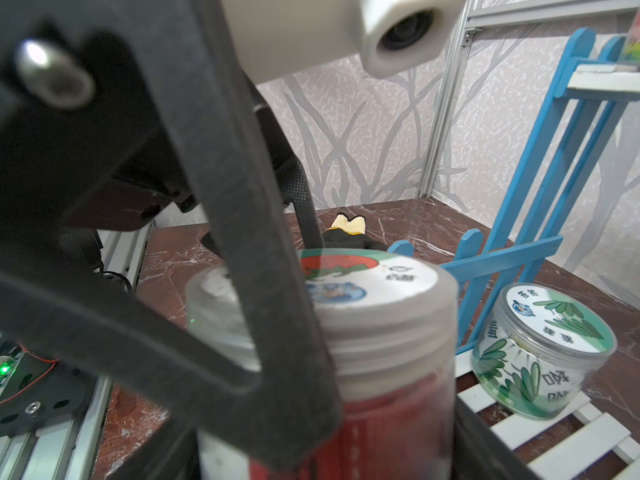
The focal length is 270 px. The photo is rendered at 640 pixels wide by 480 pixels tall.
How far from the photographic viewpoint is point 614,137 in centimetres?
44.5

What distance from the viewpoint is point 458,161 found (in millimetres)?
714

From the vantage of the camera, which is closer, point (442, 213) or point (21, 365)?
point (21, 365)

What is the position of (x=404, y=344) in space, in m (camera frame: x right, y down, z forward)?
(0.017, 0.020, 0.055)

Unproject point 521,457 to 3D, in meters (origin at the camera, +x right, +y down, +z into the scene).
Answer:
(0.173, 0.173, 0.228)

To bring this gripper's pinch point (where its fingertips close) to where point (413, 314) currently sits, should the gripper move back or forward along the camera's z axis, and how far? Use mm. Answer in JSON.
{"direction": "back", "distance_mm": 39}

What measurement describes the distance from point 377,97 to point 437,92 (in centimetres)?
17.9

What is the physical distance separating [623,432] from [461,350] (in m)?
0.138

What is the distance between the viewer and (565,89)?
0.574 ft

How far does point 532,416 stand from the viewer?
9.60 inches

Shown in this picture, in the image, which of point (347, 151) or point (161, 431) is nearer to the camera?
point (161, 431)

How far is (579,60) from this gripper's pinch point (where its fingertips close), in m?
0.236

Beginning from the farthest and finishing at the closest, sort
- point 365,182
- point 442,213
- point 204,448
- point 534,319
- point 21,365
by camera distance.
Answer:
point 365,182 > point 442,213 > point 21,365 > point 534,319 > point 204,448

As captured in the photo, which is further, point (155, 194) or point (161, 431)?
point (155, 194)

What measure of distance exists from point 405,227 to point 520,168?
1.300 feet

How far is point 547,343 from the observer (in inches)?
8.32

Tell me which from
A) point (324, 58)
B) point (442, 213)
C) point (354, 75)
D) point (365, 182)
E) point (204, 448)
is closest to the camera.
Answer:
point (204, 448)

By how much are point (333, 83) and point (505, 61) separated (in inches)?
14.55

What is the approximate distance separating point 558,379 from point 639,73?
0.675ft

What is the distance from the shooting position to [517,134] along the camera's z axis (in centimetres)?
57.6

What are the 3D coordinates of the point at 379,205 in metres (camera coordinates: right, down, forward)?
(0.151, -0.082, 0.689)

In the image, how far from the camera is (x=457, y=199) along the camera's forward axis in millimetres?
733

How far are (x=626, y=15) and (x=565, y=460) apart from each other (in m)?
0.591

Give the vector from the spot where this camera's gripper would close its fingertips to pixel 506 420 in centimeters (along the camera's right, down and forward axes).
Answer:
(17.0, 10.3, 15.0)

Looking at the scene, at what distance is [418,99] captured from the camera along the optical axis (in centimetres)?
69.3

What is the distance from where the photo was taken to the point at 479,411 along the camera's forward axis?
25.3 cm

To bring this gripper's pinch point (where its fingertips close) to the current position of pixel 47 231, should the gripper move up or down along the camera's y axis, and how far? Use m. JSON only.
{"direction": "up", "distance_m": 0.053}
